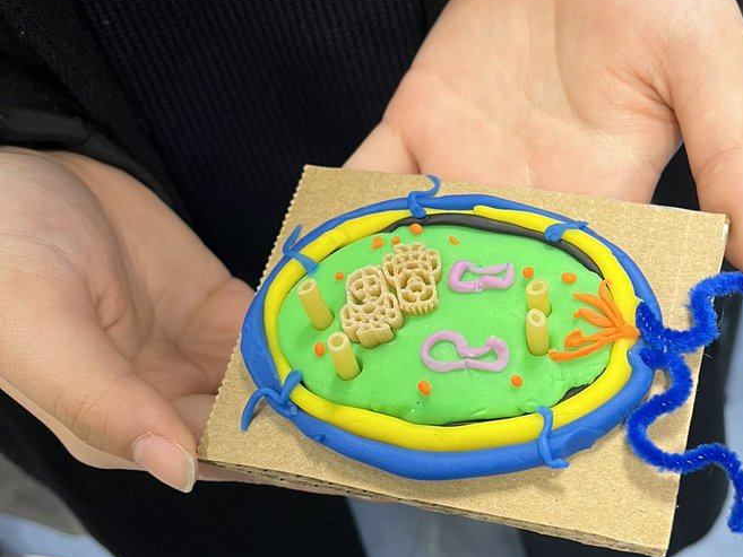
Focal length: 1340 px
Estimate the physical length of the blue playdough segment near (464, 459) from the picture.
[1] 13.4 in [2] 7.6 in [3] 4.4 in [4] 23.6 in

[3] 4.4 in

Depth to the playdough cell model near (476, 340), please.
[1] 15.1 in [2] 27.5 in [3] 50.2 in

[1] 15.1 in

